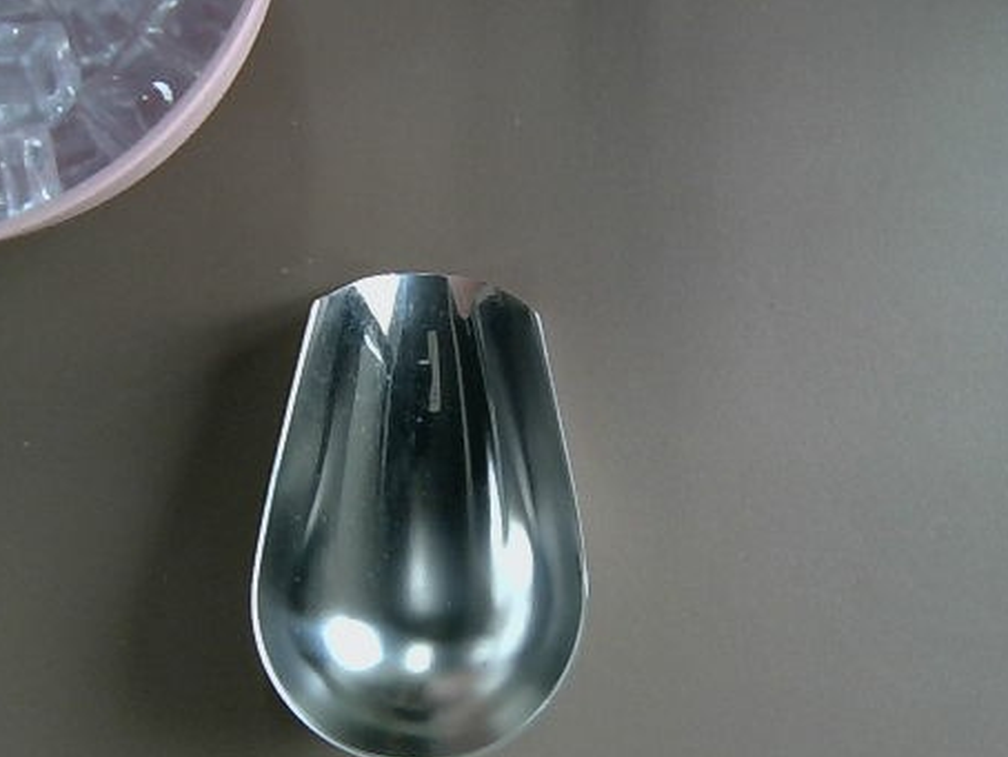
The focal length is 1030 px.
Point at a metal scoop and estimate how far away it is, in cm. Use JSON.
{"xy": [420, 562], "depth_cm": 31.8}
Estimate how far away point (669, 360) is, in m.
0.345
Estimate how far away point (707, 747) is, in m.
0.354
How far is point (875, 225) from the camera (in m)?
0.347
